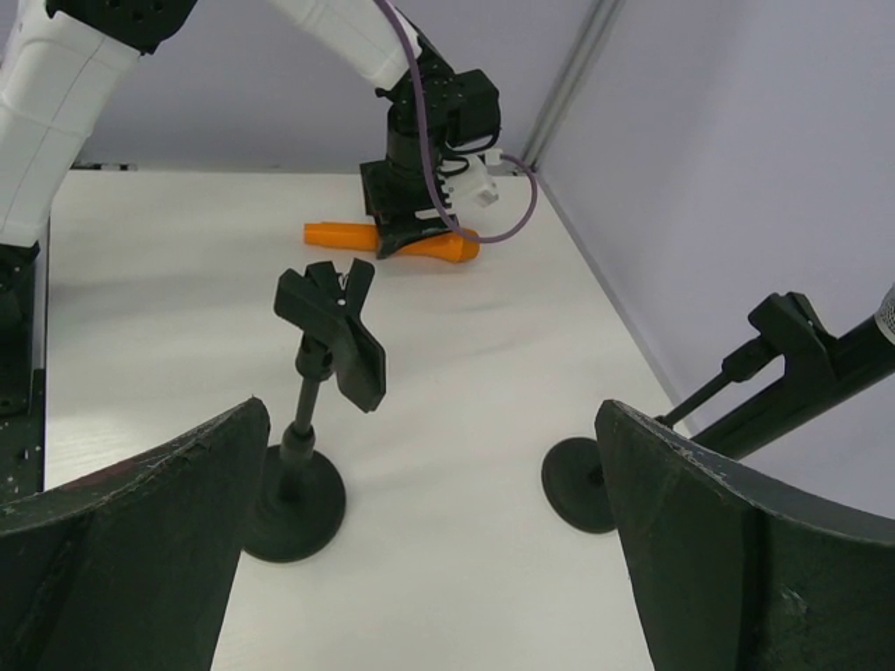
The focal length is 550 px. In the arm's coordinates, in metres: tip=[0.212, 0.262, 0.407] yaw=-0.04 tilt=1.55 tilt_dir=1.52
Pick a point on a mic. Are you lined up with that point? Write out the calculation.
Mic: at (859, 357)
Where the gripper would land, going straight down: (283, 654)
Error right in the picture ≈ 0.296 m
Error up in the picture ≈ 0.126 m
Picture right, in the arm's axes = (cos(yaw), sin(yaw)) = (cos(-0.04), sin(-0.04)) = (0.999, -0.040)
Picture up, in the arm's axes = (-sin(yaw), cos(yaw)) = (0.040, 0.999)
Move = error right × picture right + error up × picture up = 0.296 × (0.999, -0.040) + 0.126 × (0.040, 0.999) = (0.301, 0.114) m
Target = tip + move = (0.212, 0.262) + (0.301, 0.114) = (0.513, 0.376) m
Length of the move = √(0.301² + 0.114²) = 0.322 m
Lined up (within 0.02 m)? 0.322 ≥ 0.02, so no
